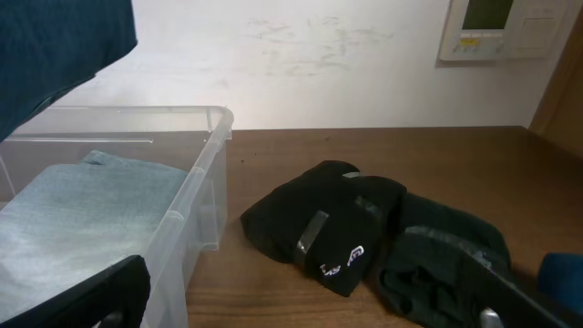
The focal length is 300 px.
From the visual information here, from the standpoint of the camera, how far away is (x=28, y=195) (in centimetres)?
29.0

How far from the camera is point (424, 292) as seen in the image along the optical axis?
25.1 centimetres

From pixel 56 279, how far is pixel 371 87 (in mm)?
558

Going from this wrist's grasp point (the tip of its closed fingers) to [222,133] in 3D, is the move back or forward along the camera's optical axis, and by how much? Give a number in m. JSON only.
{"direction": "forward", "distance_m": 0.191}

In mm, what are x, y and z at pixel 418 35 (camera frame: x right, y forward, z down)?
(242, 547, -238)

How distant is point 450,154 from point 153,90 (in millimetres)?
575

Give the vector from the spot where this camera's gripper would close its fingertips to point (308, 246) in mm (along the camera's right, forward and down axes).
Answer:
(19, 189, 45)

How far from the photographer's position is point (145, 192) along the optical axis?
31.1 cm

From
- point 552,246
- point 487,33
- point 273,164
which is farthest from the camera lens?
point 487,33

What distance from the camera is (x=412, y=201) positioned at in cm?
34.9

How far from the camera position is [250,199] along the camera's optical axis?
16.29 inches

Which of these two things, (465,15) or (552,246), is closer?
(552,246)

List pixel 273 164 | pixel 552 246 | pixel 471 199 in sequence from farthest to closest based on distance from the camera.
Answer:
pixel 273 164 > pixel 471 199 > pixel 552 246

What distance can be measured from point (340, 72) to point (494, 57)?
11.68 inches

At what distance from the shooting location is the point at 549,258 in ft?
0.85

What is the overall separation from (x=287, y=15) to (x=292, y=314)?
0.47 metres

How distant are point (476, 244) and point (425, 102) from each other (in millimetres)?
394

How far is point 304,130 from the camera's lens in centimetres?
62.5

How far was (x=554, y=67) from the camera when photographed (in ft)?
1.94

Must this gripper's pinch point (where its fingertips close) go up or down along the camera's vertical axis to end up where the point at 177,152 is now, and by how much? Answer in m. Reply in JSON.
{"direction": "up", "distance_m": 0.047}

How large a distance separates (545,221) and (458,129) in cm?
30.2

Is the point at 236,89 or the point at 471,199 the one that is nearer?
the point at 471,199

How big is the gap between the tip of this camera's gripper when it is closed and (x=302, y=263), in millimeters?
202

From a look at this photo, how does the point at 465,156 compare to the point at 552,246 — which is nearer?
the point at 552,246

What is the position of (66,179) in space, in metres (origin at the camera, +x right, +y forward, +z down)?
(-0.239, 0.314, 0.017)

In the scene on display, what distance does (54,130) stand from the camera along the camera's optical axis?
33.3 centimetres

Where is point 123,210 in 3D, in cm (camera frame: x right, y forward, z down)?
(-16.4, 29.2, 4.8)
